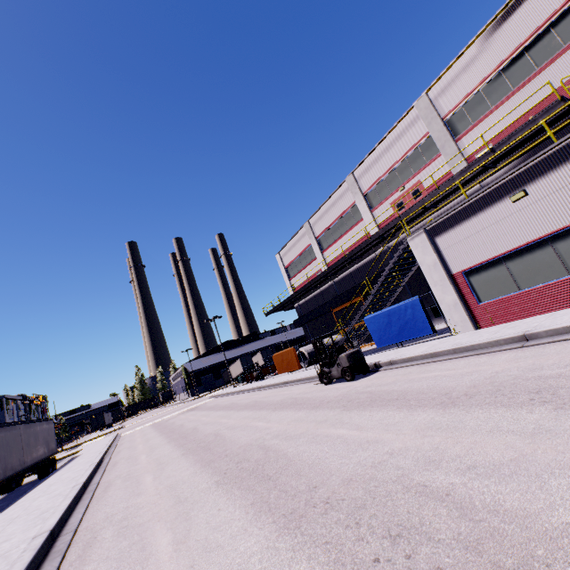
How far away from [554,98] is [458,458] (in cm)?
1977

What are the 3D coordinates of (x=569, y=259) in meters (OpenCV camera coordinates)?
(9.46, -0.84, 9.48)

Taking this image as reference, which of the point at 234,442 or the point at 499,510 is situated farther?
the point at 234,442

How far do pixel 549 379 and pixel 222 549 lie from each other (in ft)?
19.4

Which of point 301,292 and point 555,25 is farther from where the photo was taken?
point 301,292

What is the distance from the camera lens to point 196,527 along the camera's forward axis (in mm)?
4457

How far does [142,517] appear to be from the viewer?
18.8 feet

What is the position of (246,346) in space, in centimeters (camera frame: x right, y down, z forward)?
(-1021, 1608, 7512)

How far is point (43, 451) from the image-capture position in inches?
794

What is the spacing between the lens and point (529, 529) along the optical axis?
2.35 metres

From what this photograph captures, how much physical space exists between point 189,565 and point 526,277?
42.2 feet

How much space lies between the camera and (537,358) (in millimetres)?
6398

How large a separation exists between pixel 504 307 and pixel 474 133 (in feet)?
41.6

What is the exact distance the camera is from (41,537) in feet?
19.0

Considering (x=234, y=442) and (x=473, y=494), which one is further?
(x=234, y=442)

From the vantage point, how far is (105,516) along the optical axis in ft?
21.6

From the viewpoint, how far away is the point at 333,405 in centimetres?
905

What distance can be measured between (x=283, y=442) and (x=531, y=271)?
1054 cm

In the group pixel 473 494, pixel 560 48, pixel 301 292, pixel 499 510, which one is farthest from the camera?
pixel 301 292

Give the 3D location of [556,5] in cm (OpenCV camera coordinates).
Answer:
(1329, -1369, 1397)

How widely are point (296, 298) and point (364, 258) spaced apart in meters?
12.0

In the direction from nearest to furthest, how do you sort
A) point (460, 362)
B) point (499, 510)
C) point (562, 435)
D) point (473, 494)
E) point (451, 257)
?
1. point (499, 510)
2. point (473, 494)
3. point (562, 435)
4. point (460, 362)
5. point (451, 257)

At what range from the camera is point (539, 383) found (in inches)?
199
